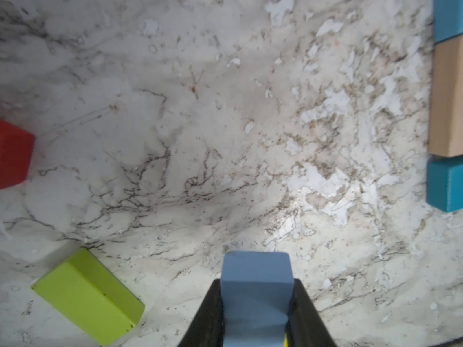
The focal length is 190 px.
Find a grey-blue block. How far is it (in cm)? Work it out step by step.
Location: (256, 277)
Edge pixels: (222, 299), (290, 299)
Size in pixels = 290 - 222 = 68 px
Physical size ≈ 2.6 cm
Distance = focal length * physical size / size in pixels = 190 * 2.6 / 68 = 7.3 cm
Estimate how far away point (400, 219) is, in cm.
14.2
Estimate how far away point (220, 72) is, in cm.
10.9
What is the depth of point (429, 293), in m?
0.165
